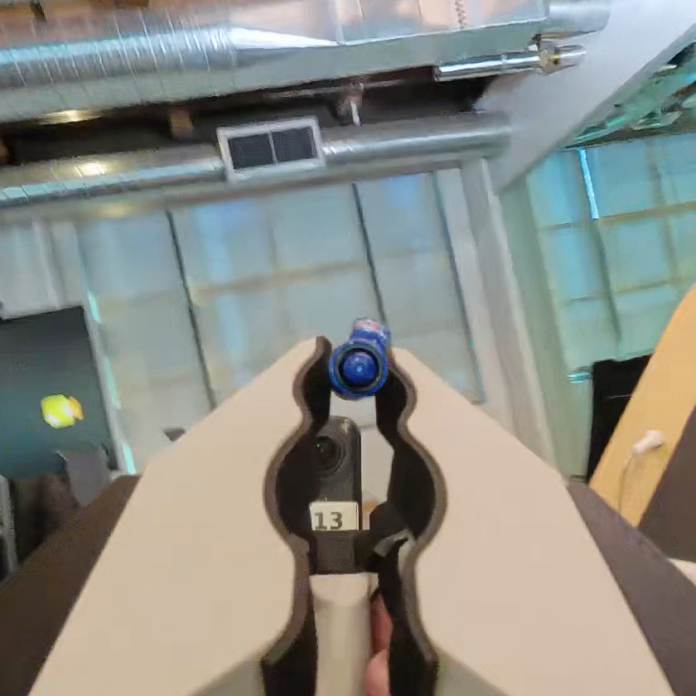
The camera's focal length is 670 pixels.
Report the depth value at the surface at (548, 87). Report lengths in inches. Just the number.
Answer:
184.6
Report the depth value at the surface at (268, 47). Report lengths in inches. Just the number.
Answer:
135.2
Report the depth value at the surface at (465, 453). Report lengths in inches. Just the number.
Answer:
3.9
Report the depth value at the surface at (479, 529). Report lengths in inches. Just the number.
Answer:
3.3
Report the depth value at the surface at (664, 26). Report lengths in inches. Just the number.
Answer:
140.3
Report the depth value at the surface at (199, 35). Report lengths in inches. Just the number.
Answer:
131.8
